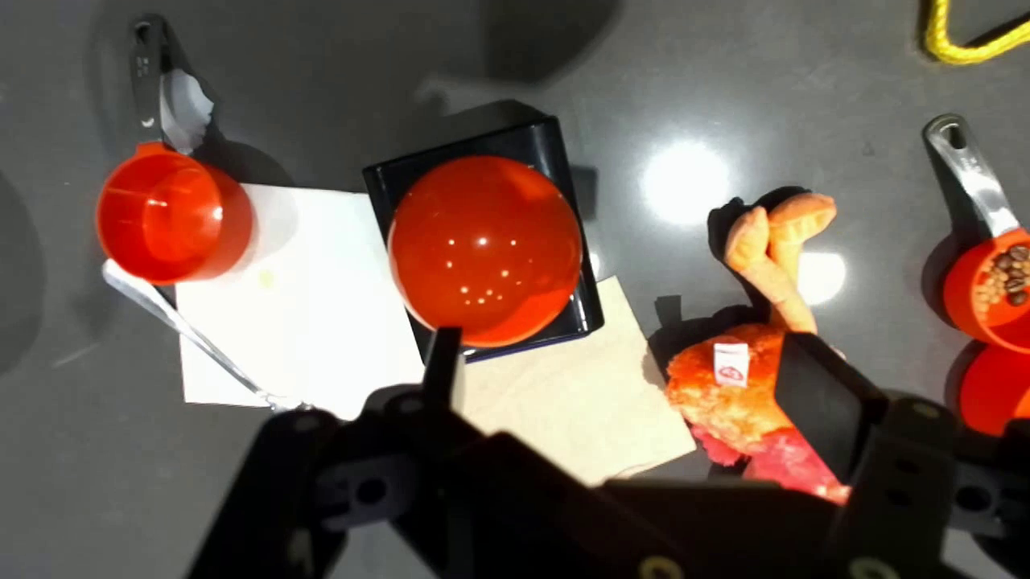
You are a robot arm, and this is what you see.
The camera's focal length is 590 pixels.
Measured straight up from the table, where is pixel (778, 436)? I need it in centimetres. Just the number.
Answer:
6.9
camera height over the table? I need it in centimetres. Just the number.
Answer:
35.2
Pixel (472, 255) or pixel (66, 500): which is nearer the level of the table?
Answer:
pixel (66, 500)
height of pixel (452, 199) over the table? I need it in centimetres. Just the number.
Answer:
10.0
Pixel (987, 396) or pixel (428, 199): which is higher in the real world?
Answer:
pixel (428, 199)
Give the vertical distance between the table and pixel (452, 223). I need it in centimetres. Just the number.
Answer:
10.5
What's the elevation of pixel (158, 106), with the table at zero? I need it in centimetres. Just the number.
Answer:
2.2
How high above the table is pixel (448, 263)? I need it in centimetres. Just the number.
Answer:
10.9
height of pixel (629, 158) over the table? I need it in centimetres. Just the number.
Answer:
0.0
